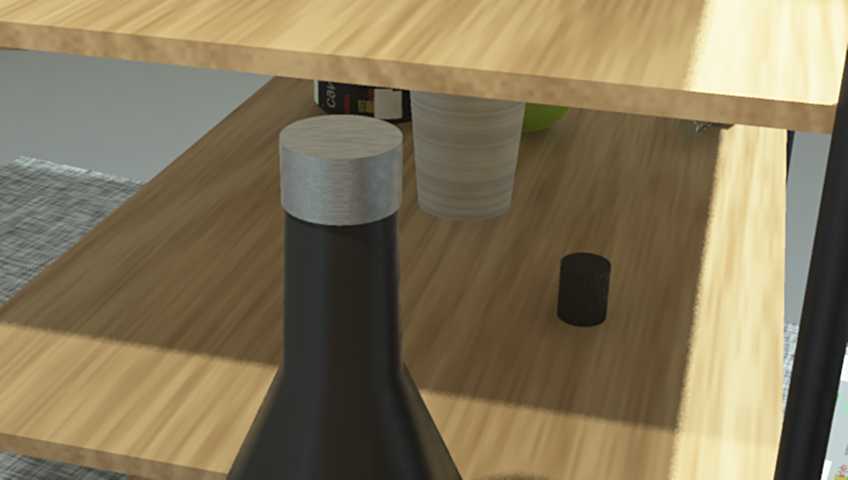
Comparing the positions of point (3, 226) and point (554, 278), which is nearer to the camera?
point (554, 278)

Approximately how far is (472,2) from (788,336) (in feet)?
1.653

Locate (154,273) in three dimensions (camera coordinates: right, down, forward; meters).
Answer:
(-0.118, 0.015, 0.554)

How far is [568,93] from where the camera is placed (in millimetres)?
339

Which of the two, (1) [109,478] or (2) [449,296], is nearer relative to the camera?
(2) [449,296]

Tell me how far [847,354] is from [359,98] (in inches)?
12.53

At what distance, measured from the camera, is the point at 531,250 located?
583mm

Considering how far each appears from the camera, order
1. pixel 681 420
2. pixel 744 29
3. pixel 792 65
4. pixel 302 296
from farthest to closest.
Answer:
pixel 681 420
pixel 744 29
pixel 792 65
pixel 302 296

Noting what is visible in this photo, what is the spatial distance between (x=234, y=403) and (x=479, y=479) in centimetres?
9.8

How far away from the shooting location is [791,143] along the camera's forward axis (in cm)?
76.7

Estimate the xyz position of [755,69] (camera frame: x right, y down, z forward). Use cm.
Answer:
(9.1, -4.7, 34.8)

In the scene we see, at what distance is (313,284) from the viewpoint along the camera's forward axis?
311mm

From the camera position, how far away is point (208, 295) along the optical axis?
1.763 feet

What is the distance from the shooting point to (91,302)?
0.530 metres

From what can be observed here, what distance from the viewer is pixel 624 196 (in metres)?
0.642

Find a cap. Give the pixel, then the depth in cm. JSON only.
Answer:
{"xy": [583, 289], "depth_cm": 51.2}

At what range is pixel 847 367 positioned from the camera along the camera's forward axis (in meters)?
0.724

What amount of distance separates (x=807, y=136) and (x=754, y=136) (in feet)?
8.112
